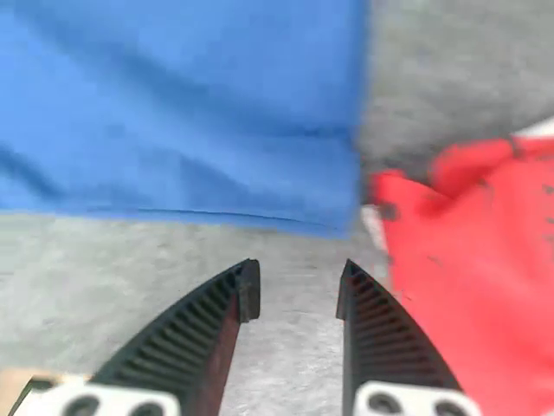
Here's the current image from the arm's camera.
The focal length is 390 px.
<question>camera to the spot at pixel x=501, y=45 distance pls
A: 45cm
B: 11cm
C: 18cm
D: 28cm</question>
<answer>C</answer>
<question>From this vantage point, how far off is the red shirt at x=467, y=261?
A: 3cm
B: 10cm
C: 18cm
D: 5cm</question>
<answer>C</answer>
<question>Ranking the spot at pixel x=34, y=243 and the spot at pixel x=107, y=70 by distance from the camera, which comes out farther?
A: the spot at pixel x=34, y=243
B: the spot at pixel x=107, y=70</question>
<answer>A</answer>
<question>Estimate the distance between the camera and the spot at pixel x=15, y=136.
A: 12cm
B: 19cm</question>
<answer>B</answer>
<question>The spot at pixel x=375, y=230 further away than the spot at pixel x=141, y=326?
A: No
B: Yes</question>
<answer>A</answer>
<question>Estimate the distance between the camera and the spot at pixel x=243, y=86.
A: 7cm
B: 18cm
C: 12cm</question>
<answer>B</answer>
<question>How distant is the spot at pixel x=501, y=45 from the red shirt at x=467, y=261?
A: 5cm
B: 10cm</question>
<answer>B</answer>
